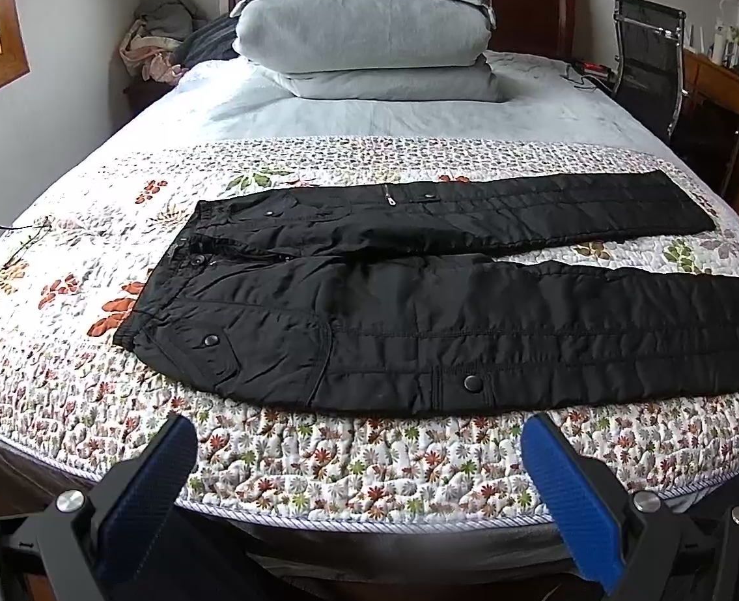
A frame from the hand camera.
The estimated depth of the bed at [51, 403] from the camera is 35 centimeters.
Looking through the camera, the surface at [642, 360] is about 37 centimeters away.
The distance from the camera to the surface at [525, 394] is 36 centimeters.
Weighing the surface at [118, 126] against the surface at [595, 344] for camera distance, the nearer is the surface at [595, 344].
Measured from the camera, the farther of the surface at [504, 172] and the surface at [91, 25] is the surface at [91, 25].
